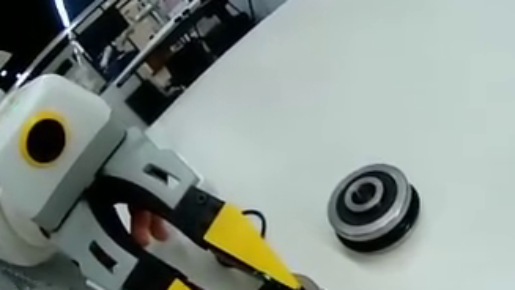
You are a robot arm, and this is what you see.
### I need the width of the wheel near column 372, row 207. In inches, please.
1.6 inches or so.

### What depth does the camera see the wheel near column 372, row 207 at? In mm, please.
I'd say 142 millimetres.

